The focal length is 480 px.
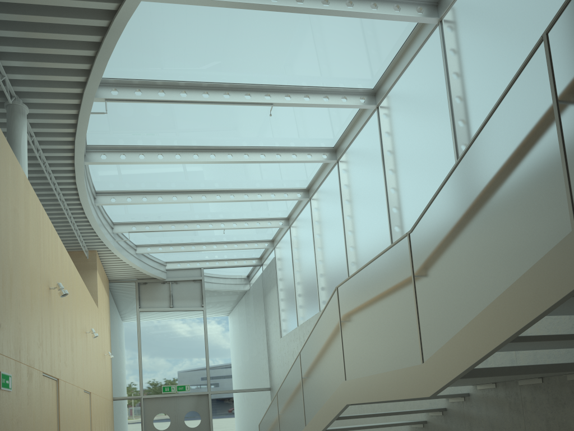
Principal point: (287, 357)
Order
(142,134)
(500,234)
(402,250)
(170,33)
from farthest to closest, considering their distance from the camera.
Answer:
(142,134), (170,33), (402,250), (500,234)

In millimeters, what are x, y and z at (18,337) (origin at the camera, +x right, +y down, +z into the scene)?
(-2577, -198, 4575)

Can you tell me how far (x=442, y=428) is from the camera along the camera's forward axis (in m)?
6.00

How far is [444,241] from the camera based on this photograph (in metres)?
3.18

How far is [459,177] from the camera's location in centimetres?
300

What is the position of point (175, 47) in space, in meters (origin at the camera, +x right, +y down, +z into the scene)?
(-1.36, -3.80, 5.84)

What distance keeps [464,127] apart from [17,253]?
4956mm

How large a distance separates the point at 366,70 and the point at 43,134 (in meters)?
4.59

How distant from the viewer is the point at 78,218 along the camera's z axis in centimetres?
940

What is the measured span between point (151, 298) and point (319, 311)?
6.53 meters

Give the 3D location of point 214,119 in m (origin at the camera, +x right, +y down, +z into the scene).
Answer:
(-1.13, -3.74, 7.48)

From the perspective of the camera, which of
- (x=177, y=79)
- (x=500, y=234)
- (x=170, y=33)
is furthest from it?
(x=177, y=79)

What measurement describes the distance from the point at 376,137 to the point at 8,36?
4.97 metres

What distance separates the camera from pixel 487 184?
9.02 ft

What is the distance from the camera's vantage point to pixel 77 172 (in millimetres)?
7454

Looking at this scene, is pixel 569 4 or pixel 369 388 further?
pixel 369 388

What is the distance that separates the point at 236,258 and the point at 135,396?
5.29m

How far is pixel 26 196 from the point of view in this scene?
5.11m

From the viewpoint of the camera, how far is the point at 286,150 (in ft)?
28.6

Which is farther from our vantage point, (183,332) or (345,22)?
(183,332)

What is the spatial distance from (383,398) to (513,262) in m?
1.79

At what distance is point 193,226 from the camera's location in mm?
11617

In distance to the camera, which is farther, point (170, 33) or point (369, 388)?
point (170, 33)
